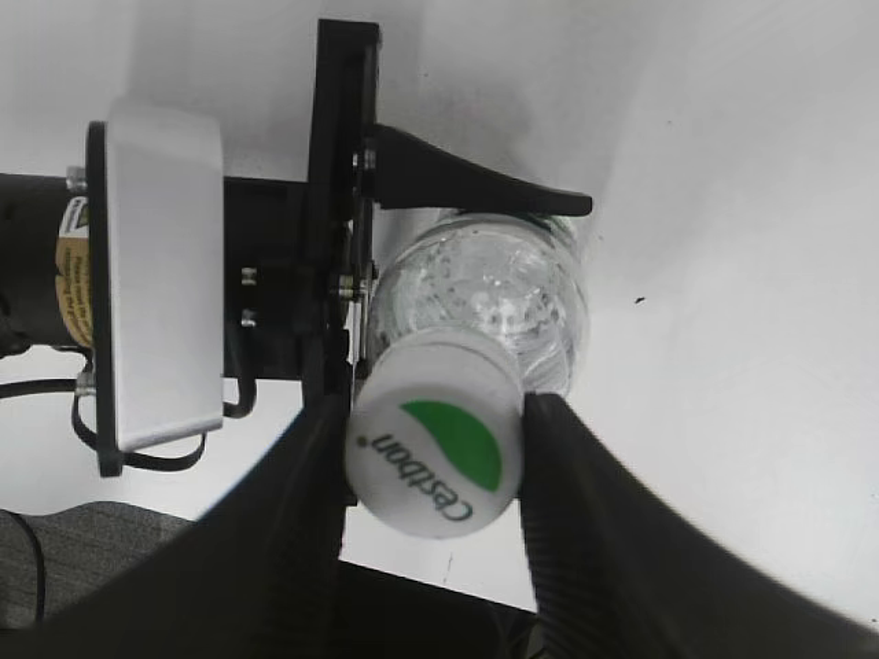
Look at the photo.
In reality, the larger of the bottle at 477,315 and the cap at 434,426 is the bottle.
Going from the cap at 434,426 to the bottle at 477,315 in camera left/right, up/down and forward/back terms: 1.0 cm to the right, 1.7 cm up and 5.7 cm forward.
